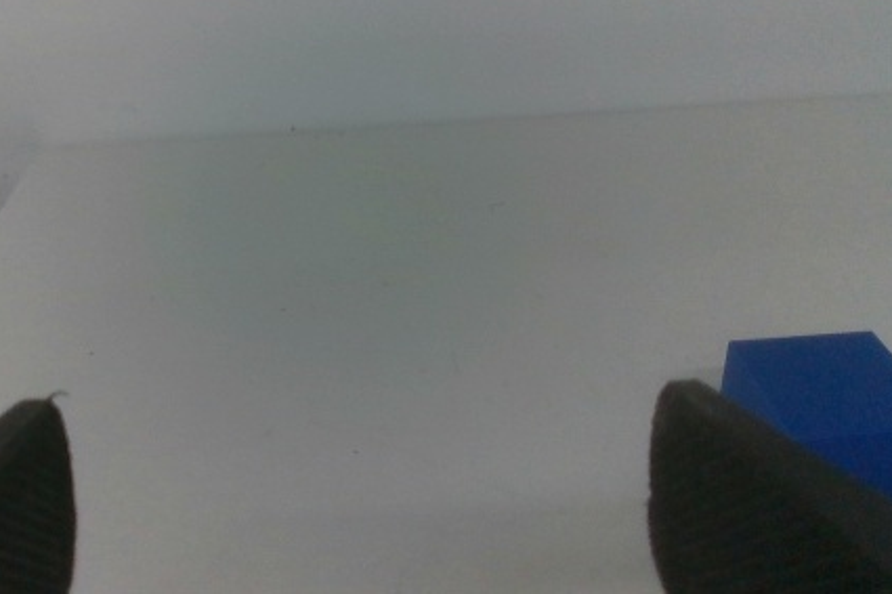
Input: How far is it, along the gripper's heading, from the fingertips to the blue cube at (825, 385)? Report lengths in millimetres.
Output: 157
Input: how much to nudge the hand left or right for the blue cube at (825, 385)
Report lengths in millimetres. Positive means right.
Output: 151
